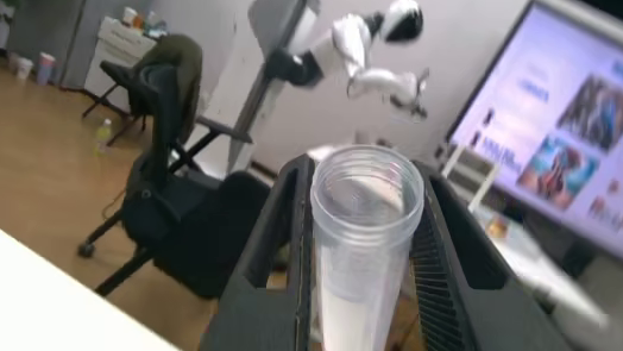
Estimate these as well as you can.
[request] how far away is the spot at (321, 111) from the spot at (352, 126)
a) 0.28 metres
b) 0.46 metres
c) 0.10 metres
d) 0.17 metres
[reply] a) 0.28 metres
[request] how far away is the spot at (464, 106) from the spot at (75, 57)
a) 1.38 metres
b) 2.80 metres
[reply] b) 2.80 metres
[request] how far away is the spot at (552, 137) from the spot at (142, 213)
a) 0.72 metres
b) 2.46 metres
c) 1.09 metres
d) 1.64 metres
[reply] b) 2.46 metres
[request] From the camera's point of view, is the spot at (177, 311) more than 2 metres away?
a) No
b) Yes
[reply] a) No
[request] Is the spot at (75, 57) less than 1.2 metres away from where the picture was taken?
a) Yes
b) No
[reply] b) No
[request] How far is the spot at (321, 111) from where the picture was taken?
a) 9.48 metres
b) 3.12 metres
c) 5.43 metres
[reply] b) 3.12 metres
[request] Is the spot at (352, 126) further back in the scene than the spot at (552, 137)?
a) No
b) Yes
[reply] b) Yes
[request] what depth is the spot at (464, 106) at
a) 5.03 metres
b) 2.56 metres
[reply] b) 2.56 metres
